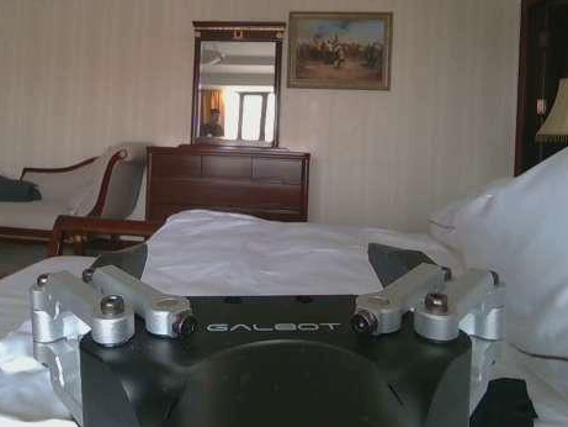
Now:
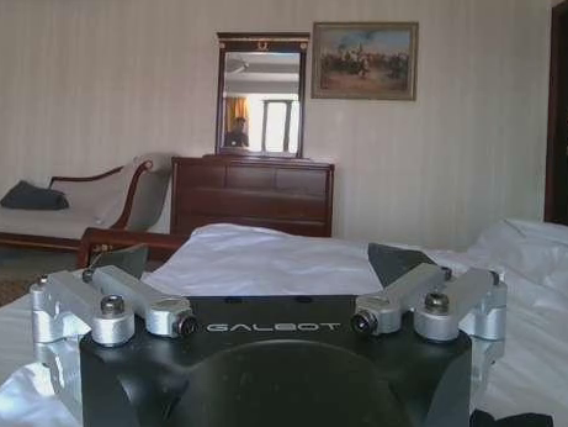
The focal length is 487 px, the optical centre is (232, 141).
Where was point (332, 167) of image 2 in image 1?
[307, 156]
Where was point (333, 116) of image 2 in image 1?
[308, 106]
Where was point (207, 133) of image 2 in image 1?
[183, 124]
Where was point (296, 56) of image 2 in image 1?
[272, 46]
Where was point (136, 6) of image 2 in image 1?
out of view
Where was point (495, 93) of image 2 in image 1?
[467, 82]
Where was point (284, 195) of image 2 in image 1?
[260, 184]
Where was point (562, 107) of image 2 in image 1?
[530, 97]
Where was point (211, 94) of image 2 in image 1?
[186, 84]
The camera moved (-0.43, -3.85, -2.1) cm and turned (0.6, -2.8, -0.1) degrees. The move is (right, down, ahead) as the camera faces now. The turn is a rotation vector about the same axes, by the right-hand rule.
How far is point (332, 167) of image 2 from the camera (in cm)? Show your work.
Match in image 1: (307, 156)
Lens distortion: small
With the camera's turn undone = (307, 156) rotated by (-0.6, 2.8, 0.1) degrees = (332, 161)
Shift in y = 161 - 167 = -6 px, too small to triangulate
Depth by eye ≈ 322.2 cm
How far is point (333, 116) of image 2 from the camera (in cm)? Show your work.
Match in image 1: (308, 106)
Lens distortion: small
With the camera's turn undone = (308, 106) rotated by (-0.6, 2.8, 0.1) degrees = (333, 111)
Shift in y = 111 - 116 = -5 px, too small to triangulate
Depth by eye ≈ 364.3 cm
